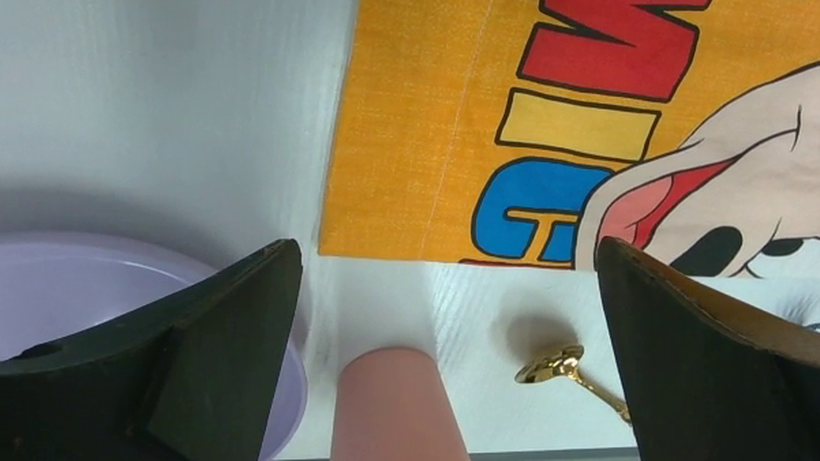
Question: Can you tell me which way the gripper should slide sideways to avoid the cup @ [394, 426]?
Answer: right

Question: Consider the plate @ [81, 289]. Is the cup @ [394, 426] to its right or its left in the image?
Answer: right

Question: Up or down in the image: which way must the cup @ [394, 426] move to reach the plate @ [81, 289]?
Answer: up

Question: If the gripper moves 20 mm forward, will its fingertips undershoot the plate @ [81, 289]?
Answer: yes

